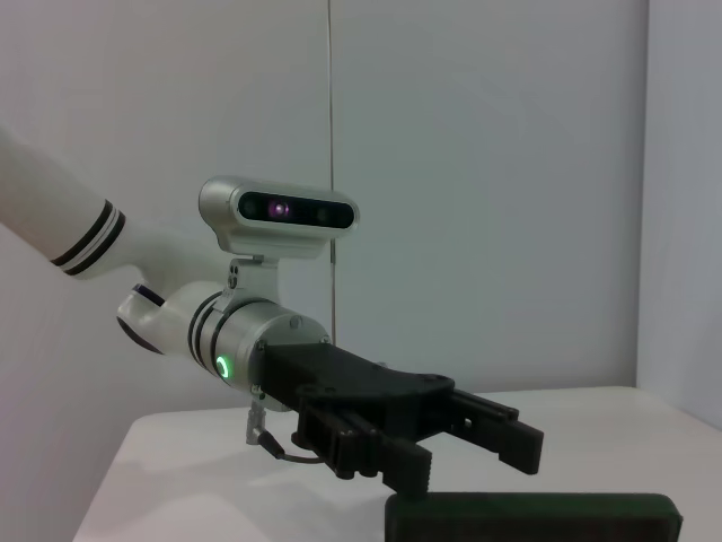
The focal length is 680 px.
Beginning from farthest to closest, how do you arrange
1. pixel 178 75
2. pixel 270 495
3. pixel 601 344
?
pixel 601 344 > pixel 178 75 > pixel 270 495

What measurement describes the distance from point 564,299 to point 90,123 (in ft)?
1.882

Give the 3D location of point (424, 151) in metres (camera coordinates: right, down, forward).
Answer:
(0.064, -0.137, 0.777)

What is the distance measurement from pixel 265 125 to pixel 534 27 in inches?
12.68

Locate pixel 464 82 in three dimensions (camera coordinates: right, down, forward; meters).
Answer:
(0.108, -0.213, 0.771)

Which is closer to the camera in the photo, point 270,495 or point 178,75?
point 270,495

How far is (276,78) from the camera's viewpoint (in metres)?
0.733

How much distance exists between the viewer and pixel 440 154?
78.1cm

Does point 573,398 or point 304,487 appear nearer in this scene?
point 304,487

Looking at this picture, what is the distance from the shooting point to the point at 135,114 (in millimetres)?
713

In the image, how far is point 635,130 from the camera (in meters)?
0.820

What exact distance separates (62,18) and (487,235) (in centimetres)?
50.7

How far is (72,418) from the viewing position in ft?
2.475

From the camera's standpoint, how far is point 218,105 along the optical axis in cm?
72.7

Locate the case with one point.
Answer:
(531, 517)

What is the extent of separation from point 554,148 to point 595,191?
0.075 metres

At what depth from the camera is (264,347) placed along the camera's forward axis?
14.85 inches

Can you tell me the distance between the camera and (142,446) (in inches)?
25.95
